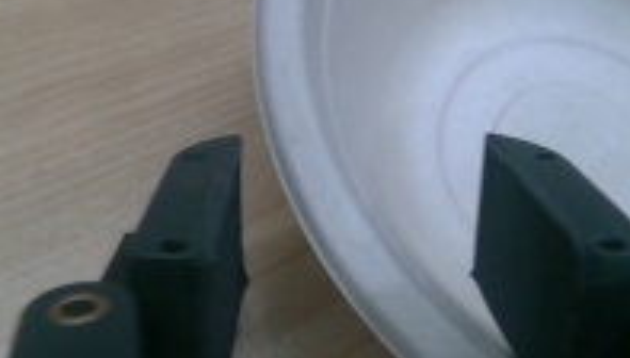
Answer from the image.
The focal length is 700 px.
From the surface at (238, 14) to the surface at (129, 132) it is 1.5 inches.
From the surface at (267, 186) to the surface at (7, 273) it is 2.1 inches.
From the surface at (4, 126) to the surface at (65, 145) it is 0.5 inches.
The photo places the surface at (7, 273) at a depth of 5.0 inches.
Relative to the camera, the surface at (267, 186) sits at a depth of 5.7 inches.
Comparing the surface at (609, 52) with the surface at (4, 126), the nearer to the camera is the surface at (4, 126).
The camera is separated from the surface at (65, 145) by 5.5 inches.
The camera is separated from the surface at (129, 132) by 5.6 inches.
